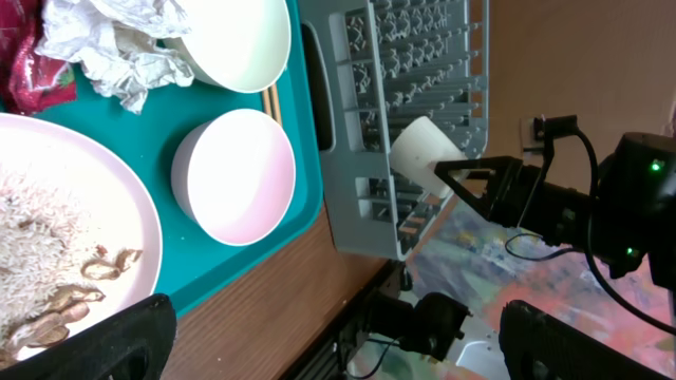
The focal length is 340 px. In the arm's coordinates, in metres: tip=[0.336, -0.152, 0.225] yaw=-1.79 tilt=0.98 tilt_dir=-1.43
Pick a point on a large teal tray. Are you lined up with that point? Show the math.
Large teal tray: pixel (205, 264)
Where the gripper would land if lowered straight down: (58, 208)
Offset right in the picture: about 0.111 m
Offset up in the picture: about -0.075 m
Picture right, in the arm's axes = (cos(yaw), sin(yaw)) = (cos(-1.79), sin(-1.79)) = (-0.217, -0.976)
Picture up, in the arm's axes = (-sin(yaw), cos(yaw)) = (0.976, -0.217)
Move = offset right * picture right + offset up * picture up = 0.111 * (-0.217, -0.976) + (-0.075) * (0.976, -0.217) = (-0.097, -0.092) m
Target = tip + move = (0.336, -0.152) + (-0.097, -0.092) = (0.239, -0.244) m
Length of the move = sqrt((-0.097)^2 + (-0.092)^2) = 0.134 m
Lined up (within 0.02 m)? 0.134 >= 0.02, so no
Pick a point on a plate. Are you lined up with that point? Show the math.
Plate: pixel (45, 149)
Where the gripper would land if lowered straight down: (58, 208)
Offset right in the picture: about -0.005 m
Offset up in the picture: about 0.039 m
Picture right, in the arm's axes = (cos(yaw), sin(yaw)) = (cos(-1.79), sin(-1.79)) = (-0.217, -0.976)
Picture up, in the arm's axes = (-sin(yaw), cos(yaw)) = (0.976, -0.217)
Move = offset right * picture right + offset up * picture up = -0.005 * (-0.217, -0.976) + 0.039 * (0.976, -0.217) = (0.039, -0.004) m
Target = tip + move = (0.336, -0.152) + (0.039, -0.004) = (0.375, -0.156) m
Length of the move = sqrt(0.039^2 + (-0.004)^2) = 0.039 m
Lined up (within 0.02 m)? 0.039 >= 0.02, so no
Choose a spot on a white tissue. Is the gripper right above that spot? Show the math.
White tissue: pixel (101, 32)
Where the gripper would land if lowered straight down: (58, 208)
Offset right in the picture: about 0.021 m
Offset up in the picture: about 0.109 m
Picture right, in the arm's axes = (cos(yaw), sin(yaw)) = (cos(-1.79), sin(-1.79)) = (-0.217, -0.976)
Picture up, in the arm's axes = (-sin(yaw), cos(yaw)) = (0.976, -0.217)
Move = offset right * picture right + offset up * picture up = 0.021 * (-0.217, -0.976) + 0.109 * (0.976, -0.217) = (0.102, -0.044) m
Target = tip + move = (0.336, -0.152) + (0.102, -0.044) = (0.438, -0.196) m
Length of the move = sqrt(0.102^2 + (-0.044)^2) = 0.111 m
Lined up (within 0.02 m)? 0.111 >= 0.02, so no
